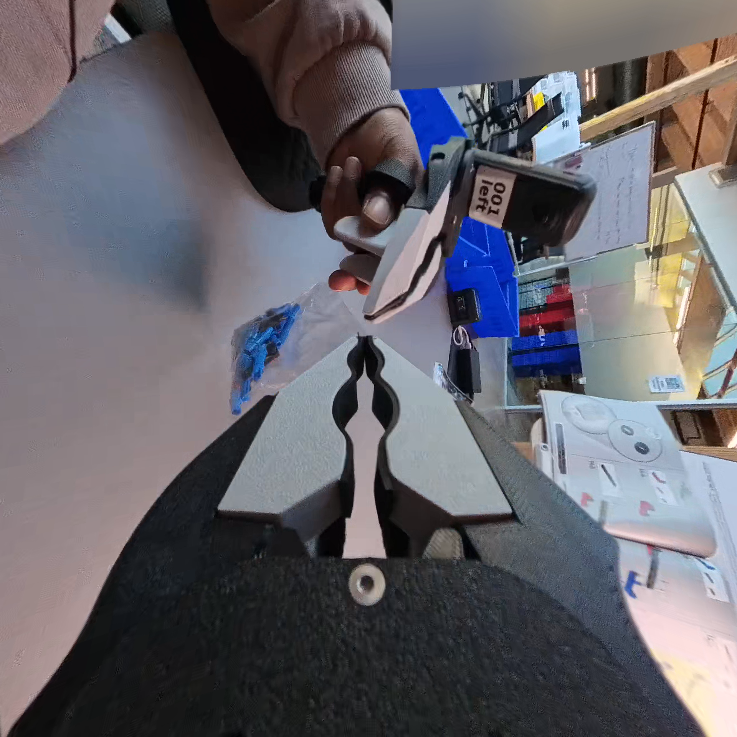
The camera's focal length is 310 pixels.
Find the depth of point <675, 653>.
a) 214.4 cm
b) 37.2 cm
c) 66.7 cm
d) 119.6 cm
b) 37.2 cm
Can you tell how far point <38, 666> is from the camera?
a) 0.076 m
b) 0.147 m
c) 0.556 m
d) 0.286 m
b) 0.147 m
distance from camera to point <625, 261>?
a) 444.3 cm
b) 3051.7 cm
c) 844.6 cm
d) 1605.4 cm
a) 444.3 cm
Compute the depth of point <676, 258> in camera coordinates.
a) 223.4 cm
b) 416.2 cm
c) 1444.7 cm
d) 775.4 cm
b) 416.2 cm
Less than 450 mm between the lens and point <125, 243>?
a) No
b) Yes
b) Yes
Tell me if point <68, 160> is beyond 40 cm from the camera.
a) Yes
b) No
b) No
